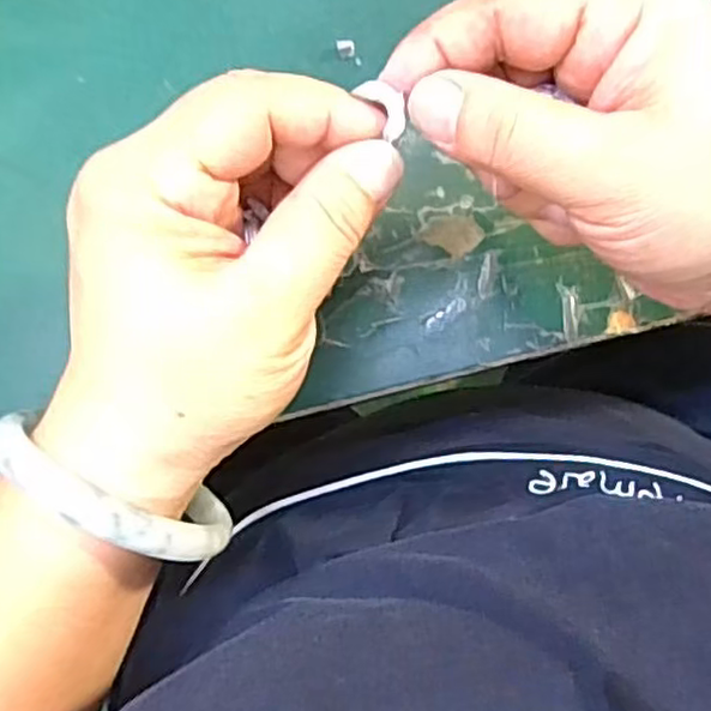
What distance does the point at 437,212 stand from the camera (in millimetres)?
280

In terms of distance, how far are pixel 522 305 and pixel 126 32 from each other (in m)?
0.169

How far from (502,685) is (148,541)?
0.319 ft

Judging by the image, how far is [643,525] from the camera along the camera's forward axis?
0.648 ft

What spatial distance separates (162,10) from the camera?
301mm

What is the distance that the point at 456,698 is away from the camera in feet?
0.521

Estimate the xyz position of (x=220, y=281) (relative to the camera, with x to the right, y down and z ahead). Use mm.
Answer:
(-30, -16, 192)

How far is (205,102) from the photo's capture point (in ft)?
0.645

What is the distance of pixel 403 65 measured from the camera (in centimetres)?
20.2

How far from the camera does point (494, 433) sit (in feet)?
1.072

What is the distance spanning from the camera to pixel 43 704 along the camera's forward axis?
0.750ft

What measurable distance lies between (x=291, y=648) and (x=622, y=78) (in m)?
0.157

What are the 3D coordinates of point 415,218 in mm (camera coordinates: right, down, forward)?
(23, -47, 281)

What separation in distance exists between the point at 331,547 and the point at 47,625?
8.6 centimetres

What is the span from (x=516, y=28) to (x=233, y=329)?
0.324ft

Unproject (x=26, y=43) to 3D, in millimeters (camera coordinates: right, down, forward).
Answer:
(-110, -106, 301)

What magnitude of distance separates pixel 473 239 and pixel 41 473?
0.156 meters

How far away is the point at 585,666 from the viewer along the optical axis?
0.157 meters
